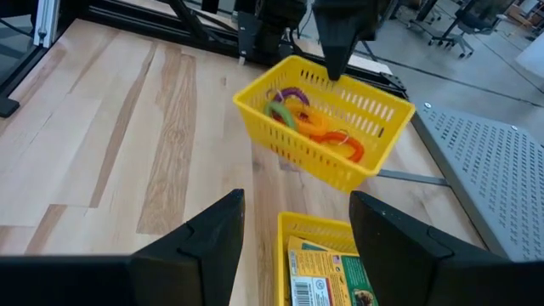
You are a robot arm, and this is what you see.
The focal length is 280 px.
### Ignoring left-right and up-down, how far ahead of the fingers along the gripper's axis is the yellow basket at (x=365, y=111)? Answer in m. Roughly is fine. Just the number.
0.20

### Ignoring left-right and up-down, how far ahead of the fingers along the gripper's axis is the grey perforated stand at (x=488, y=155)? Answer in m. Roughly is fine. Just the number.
0.22

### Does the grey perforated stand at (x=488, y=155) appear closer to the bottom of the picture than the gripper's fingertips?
no

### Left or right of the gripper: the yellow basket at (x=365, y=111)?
right

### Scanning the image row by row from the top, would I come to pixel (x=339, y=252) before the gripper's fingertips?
no

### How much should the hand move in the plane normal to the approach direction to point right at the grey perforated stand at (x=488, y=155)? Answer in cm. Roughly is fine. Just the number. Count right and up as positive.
25, -6

